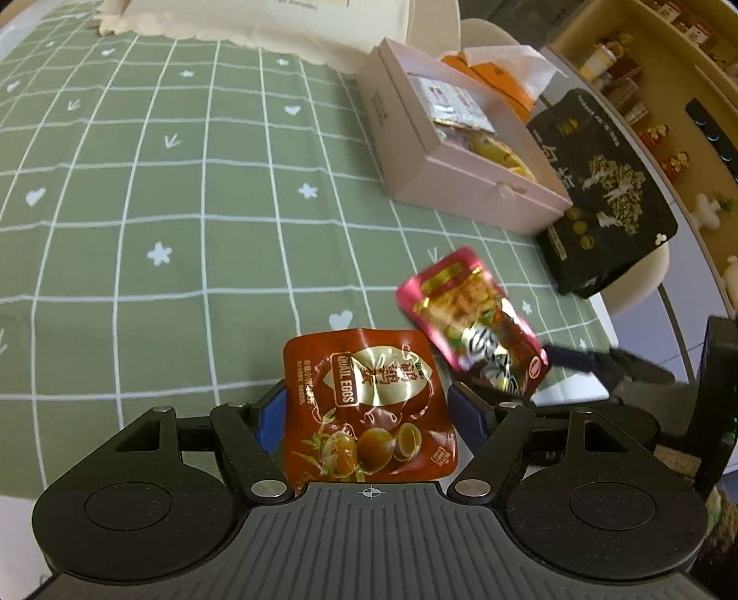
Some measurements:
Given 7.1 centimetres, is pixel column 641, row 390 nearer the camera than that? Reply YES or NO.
NO
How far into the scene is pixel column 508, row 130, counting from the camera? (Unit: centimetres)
Estimated at 38.4 centimetres.
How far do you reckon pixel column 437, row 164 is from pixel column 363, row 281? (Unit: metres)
That's roughly 0.105 metres.
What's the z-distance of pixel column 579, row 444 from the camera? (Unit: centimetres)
Depth: 6.9 centimetres.
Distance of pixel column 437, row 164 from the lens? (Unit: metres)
The depth is 0.237 metres.
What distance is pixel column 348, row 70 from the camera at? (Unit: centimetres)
I'd estimate 34.4 centimetres.
